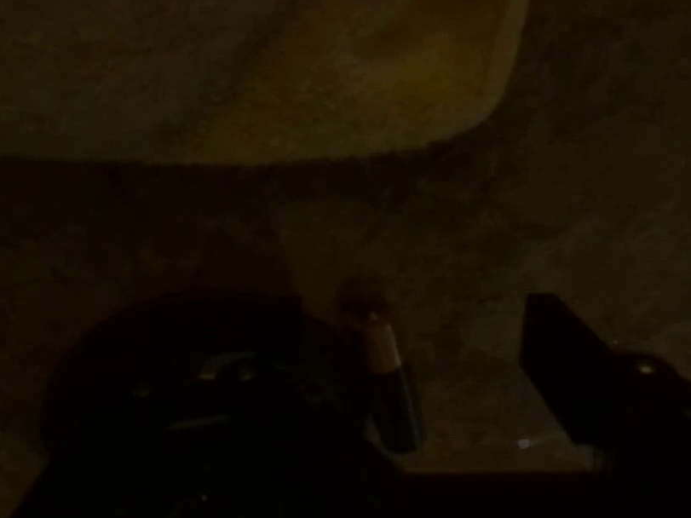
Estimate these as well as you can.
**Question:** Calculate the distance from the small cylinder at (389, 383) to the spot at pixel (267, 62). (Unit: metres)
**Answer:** About 0.097m

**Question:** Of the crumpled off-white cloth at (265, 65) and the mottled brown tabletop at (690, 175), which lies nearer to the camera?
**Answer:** The crumpled off-white cloth

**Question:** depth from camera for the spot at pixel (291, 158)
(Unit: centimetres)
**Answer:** About 13.9cm

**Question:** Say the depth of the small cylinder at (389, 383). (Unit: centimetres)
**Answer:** About 18.0cm

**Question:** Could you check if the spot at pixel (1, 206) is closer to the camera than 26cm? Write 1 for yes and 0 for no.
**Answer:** 1

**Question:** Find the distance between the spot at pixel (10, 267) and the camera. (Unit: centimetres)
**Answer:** About 14.8cm

